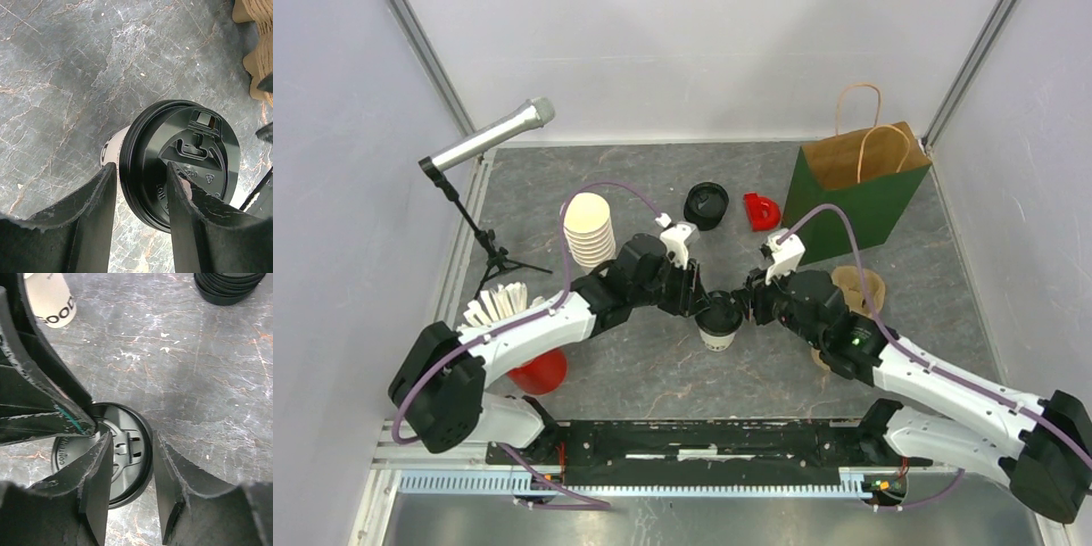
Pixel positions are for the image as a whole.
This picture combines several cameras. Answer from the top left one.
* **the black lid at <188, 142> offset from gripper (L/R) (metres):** 0.031 to the right
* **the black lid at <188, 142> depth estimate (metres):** 0.157
